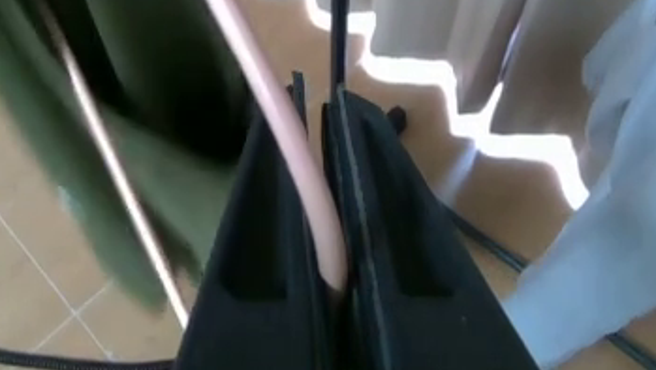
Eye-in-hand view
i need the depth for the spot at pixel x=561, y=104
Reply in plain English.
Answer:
About 100.7 cm from the camera.
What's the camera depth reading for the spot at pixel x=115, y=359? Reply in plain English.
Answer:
Somewhere near 101.3 cm.
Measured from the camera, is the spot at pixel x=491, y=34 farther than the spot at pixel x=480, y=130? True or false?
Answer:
False
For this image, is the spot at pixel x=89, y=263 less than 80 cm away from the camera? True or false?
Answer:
False
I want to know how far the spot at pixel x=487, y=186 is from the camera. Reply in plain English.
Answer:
Somewhere near 107.7 cm.
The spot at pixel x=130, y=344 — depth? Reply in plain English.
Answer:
It's 102.0 cm away.
